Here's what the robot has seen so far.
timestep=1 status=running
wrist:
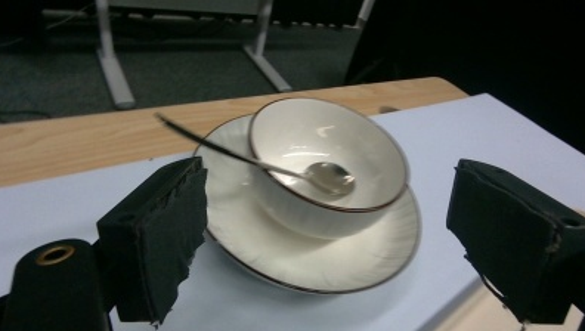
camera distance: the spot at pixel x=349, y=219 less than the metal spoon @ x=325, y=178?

Yes.

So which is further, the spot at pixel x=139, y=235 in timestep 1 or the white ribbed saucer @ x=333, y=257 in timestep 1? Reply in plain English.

That's the white ribbed saucer @ x=333, y=257 in timestep 1.

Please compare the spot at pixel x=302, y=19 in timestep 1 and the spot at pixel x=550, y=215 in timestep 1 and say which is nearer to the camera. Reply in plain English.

It's the spot at pixel x=550, y=215 in timestep 1.

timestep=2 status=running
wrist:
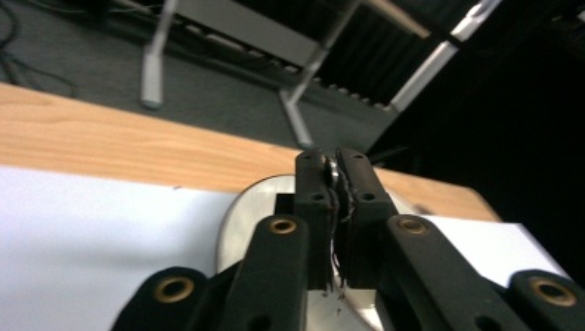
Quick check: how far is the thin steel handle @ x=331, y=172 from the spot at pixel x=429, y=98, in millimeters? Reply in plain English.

It's about 1467 millimetres.

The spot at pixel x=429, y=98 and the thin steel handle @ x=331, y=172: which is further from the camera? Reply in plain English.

The spot at pixel x=429, y=98 is more distant.

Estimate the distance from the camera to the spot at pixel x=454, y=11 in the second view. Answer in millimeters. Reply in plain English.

Roughly 2045 millimetres from the viewpoint.

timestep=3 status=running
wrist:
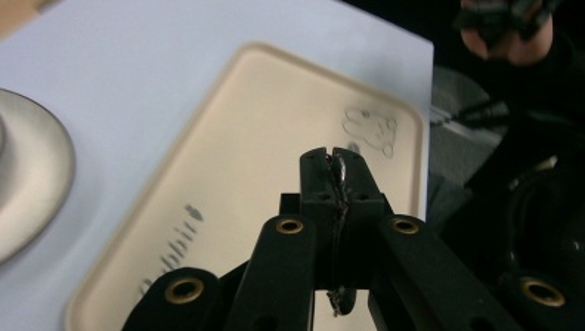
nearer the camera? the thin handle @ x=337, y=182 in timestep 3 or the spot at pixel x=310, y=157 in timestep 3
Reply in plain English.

The thin handle @ x=337, y=182 in timestep 3 is closer.

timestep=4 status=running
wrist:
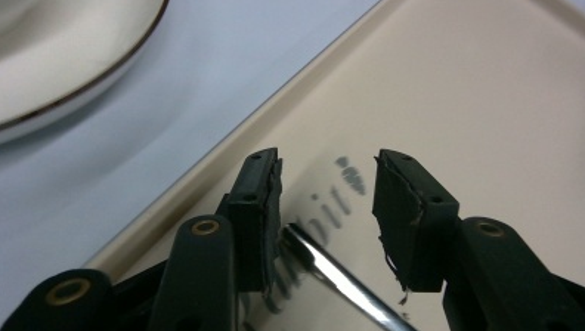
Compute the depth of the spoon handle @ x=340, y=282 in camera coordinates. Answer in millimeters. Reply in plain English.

I'd estimate 124 millimetres.

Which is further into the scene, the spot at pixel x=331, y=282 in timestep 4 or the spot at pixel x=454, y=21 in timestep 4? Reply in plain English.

The spot at pixel x=454, y=21 in timestep 4 lies farther out.

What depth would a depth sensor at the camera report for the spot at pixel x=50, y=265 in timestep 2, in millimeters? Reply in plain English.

Somewhere near 152 millimetres.

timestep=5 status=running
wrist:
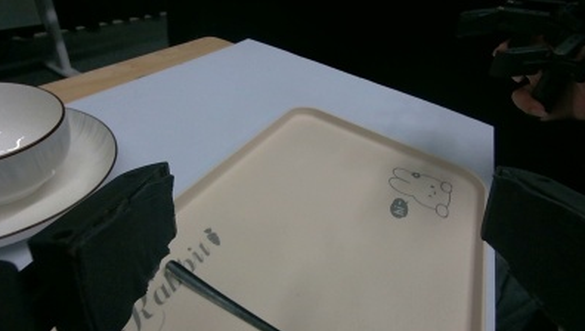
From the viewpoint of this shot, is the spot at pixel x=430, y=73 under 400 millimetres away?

No.

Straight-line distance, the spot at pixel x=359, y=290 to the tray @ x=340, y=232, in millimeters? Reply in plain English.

roughly 59 millimetres

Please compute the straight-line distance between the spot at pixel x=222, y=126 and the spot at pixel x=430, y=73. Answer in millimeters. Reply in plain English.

~719 millimetres

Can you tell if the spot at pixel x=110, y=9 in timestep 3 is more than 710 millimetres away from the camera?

No.

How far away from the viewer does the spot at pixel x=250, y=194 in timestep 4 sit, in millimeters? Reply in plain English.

Roughly 78 millimetres from the viewpoint.

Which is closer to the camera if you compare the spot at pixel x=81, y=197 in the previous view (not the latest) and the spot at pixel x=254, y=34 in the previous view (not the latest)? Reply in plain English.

Going with the spot at pixel x=81, y=197 in the previous view (not the latest).

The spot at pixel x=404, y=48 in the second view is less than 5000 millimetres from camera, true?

Yes.

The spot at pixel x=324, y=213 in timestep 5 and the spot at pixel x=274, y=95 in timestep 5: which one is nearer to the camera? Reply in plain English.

Should be the spot at pixel x=324, y=213 in timestep 5.

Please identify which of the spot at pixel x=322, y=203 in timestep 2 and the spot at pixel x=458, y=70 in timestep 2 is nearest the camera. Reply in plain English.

Looks like the spot at pixel x=322, y=203 in timestep 2.

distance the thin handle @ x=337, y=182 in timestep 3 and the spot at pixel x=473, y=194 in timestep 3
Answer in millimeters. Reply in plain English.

Just about 514 millimetres.

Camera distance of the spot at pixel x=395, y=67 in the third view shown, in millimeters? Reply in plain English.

Depth: 498 millimetres.

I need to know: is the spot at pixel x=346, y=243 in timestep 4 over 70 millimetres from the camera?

Yes.

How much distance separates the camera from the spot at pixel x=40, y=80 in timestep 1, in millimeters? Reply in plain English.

About 1254 millimetres from the camera.

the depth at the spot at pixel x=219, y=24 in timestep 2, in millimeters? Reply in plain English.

1449 millimetres, roughly.

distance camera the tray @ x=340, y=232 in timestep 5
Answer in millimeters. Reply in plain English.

Around 299 millimetres.

